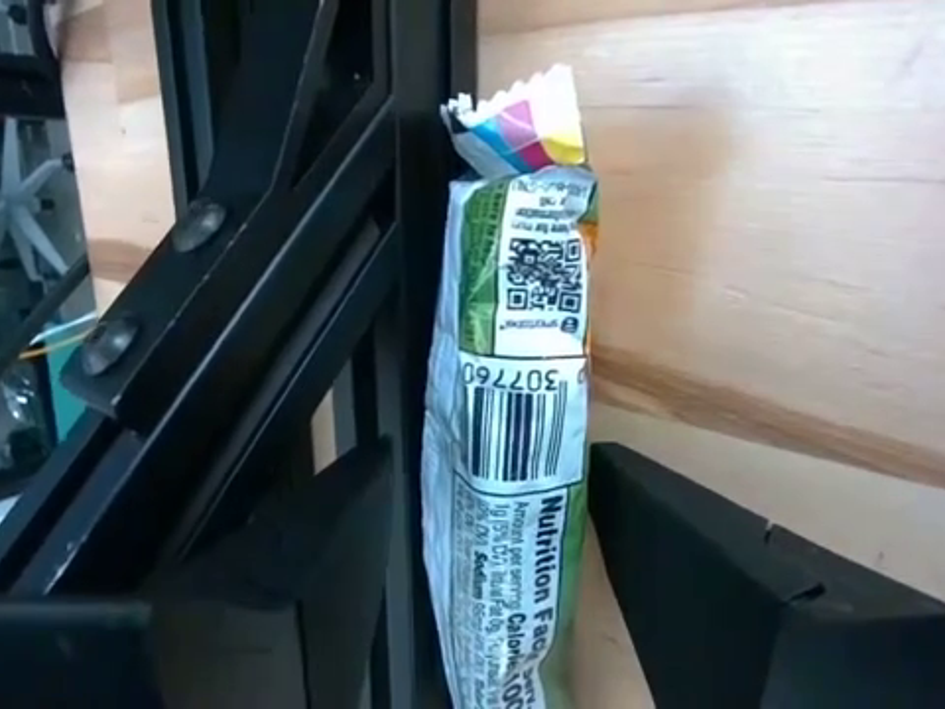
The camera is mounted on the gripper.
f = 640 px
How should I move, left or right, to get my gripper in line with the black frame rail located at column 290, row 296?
Left
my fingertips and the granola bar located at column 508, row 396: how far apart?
~2.5 centimetres
